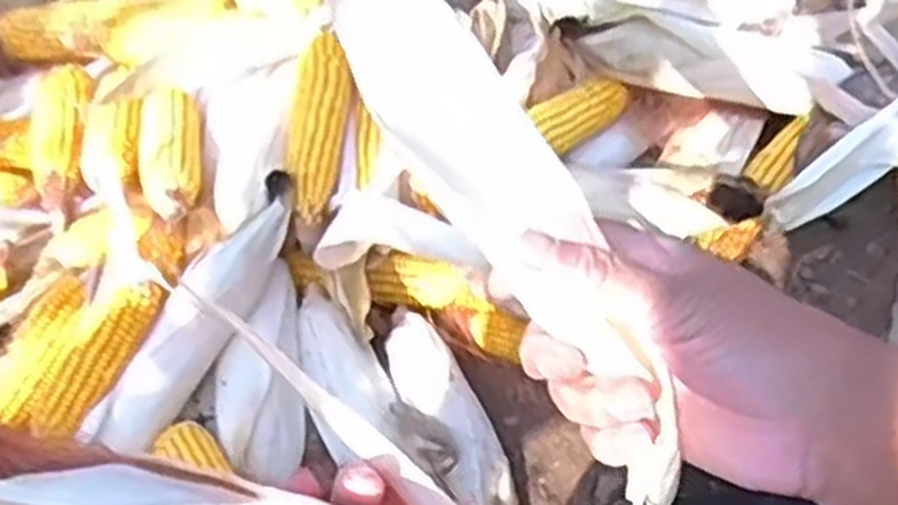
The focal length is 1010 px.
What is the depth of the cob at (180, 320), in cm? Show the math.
Endpoints: (283, 193), (105, 445)
True size ≈ 23.4 cm
Size in the image = √((283 − 105)² + (445 − 193)²) = 309 px
Depth = focal length × true size ÷ size in the image = 1010 × 23.4 ÷ 309 = 76.5 cm
